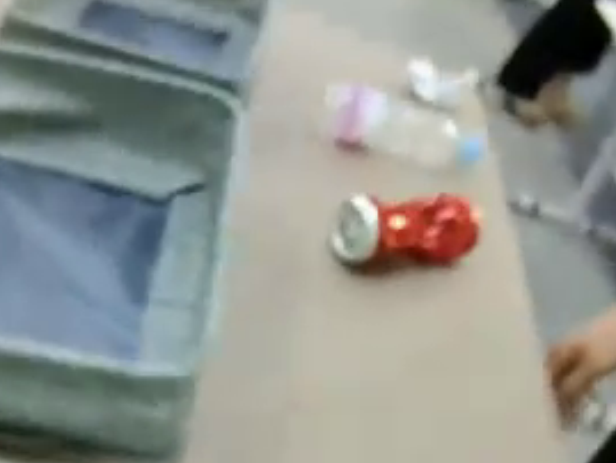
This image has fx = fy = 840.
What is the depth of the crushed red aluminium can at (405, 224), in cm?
68.6
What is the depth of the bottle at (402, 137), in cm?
84.0
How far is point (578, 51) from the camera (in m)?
3.38
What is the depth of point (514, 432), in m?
0.60
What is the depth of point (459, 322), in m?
0.67
